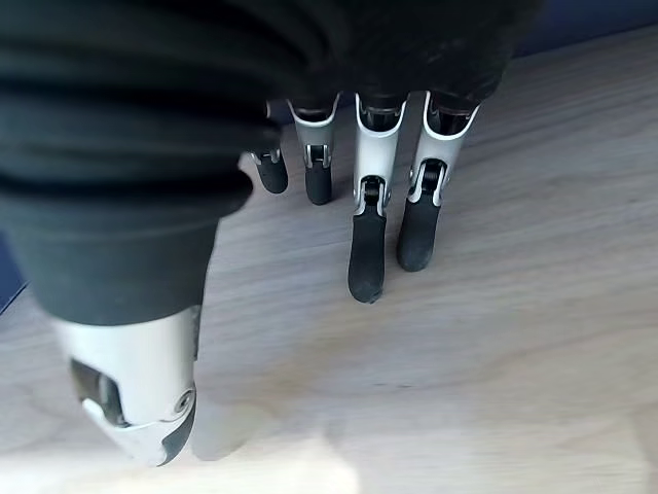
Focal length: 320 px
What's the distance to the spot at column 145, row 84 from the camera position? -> Approx. 1.9 inches.
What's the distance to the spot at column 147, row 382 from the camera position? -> Approx. 2.9 inches.
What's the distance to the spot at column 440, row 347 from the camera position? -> Approx. 6.0 inches.
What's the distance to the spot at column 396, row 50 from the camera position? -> Approx. 2.5 inches.
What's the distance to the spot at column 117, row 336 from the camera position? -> Approx. 2.5 inches.
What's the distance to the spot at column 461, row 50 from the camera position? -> Approx. 2.5 inches.
